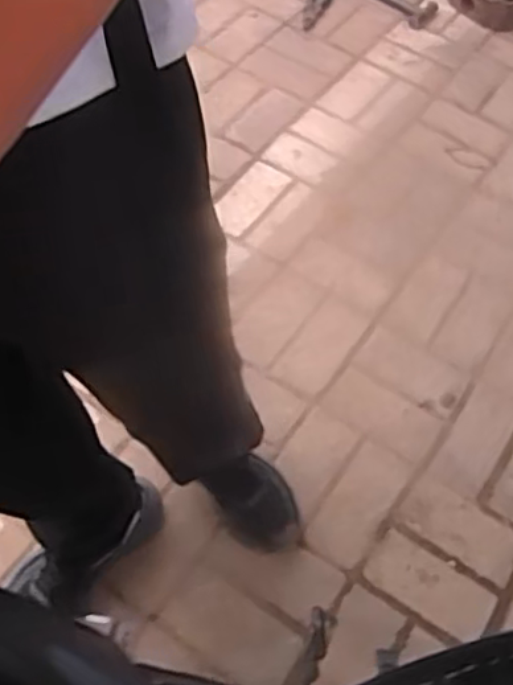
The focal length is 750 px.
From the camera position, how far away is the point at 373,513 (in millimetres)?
1126

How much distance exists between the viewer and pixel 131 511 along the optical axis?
1.018 meters

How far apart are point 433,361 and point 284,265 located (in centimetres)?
32.3

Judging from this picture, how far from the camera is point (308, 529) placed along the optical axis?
1121mm

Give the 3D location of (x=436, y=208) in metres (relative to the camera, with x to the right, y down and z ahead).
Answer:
(0.357, -0.264, 1.431)

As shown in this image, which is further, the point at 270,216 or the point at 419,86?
the point at 419,86

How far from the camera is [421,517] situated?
1111 millimetres

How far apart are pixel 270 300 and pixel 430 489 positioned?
0.433m

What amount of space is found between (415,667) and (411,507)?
0.728m

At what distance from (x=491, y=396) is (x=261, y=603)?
1.595 ft

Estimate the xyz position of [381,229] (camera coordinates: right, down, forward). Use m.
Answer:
(0.240, -0.215, 1.394)

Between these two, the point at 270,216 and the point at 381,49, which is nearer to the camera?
the point at 270,216

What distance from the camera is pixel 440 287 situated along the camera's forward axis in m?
1.323

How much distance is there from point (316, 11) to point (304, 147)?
44.5 cm

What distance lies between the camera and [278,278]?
4.454 ft

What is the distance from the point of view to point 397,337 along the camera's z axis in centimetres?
127.3

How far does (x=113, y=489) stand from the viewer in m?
0.980

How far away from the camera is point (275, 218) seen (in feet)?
4.618

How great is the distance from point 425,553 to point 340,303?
1.480 ft

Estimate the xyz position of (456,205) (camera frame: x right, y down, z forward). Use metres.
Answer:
(0.397, -0.271, 1.434)
